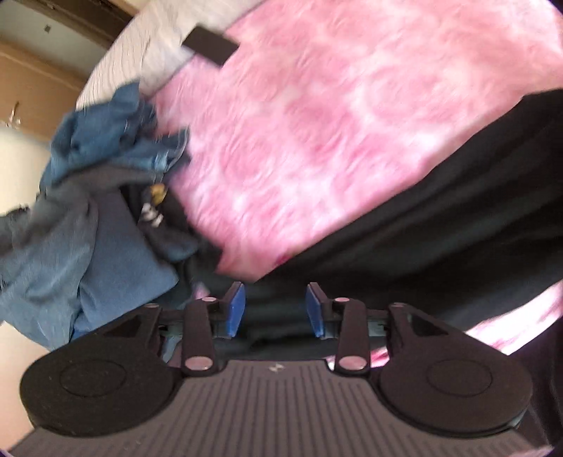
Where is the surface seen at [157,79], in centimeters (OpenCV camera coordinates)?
(-31.5, -39.9, 54.2)

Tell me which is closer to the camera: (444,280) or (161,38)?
(444,280)

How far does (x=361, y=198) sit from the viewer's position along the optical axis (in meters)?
0.285

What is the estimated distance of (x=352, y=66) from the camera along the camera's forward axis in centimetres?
31.2

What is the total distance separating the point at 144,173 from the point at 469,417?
44.2 centimetres

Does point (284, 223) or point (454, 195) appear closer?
point (454, 195)

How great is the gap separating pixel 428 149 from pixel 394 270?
5.45 inches

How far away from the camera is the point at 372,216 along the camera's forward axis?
272 mm

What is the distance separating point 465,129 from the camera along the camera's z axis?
0.746 ft

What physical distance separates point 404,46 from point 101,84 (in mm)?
782

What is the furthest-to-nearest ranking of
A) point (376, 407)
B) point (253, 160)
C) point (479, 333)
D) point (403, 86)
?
point (253, 160)
point (403, 86)
point (479, 333)
point (376, 407)

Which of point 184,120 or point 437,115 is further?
point 184,120

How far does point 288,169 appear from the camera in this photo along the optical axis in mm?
336

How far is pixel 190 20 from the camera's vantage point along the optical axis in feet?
1.510

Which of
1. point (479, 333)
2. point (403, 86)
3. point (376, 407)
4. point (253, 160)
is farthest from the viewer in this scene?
point (253, 160)

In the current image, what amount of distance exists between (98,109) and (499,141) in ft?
1.986

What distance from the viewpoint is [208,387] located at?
5.3 centimetres

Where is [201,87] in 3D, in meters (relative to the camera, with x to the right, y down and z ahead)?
(-0.167, -0.313, 0.483)

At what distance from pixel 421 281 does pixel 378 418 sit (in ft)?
0.744

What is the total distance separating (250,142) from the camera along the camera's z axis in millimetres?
380

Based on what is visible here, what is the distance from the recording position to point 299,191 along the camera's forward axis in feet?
1.060

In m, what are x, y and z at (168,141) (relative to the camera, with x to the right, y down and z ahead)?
(-0.201, -0.167, 0.426)
